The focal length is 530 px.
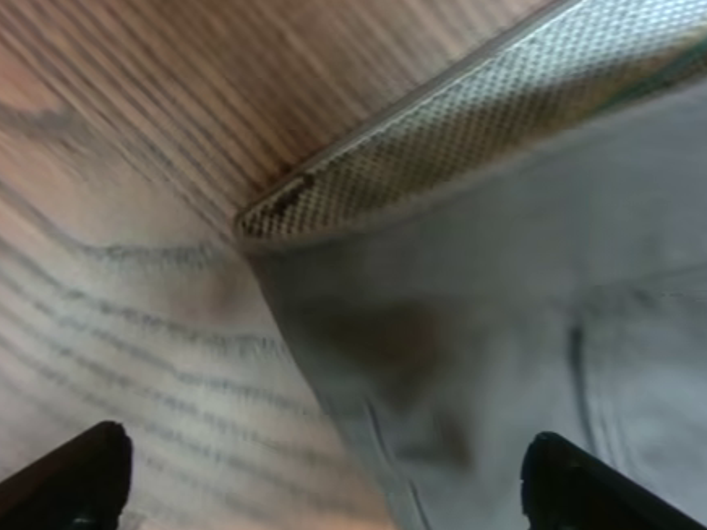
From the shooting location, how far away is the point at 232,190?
0.111 m

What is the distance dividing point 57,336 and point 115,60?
6.3 cm

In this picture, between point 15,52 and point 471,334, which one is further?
point 471,334

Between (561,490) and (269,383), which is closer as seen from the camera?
(561,490)

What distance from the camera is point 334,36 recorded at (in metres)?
0.104

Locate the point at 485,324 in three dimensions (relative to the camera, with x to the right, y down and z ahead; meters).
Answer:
(0.030, 0.014, 0.124)

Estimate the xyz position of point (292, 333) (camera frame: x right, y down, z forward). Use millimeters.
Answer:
(-14, 16, 122)

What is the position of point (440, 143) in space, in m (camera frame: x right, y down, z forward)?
(0.018, -0.026, 0.111)

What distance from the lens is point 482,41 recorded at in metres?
0.106

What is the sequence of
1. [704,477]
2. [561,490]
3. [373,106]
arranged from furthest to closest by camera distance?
[704,477]
[373,106]
[561,490]

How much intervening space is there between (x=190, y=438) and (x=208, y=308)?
0.035 meters

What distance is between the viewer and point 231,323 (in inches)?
4.72

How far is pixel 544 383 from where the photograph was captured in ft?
0.426

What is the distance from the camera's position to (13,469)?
12.7cm

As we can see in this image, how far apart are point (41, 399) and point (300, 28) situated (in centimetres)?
10.4

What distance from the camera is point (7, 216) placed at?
0.109 m

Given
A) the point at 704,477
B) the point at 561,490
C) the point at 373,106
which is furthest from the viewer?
the point at 704,477

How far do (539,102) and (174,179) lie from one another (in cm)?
7.8

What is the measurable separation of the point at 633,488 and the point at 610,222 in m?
0.063

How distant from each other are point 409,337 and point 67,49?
0.094 metres

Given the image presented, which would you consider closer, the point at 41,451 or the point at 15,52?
the point at 15,52

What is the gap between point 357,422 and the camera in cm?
13.0

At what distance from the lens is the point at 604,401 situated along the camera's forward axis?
0.132 m
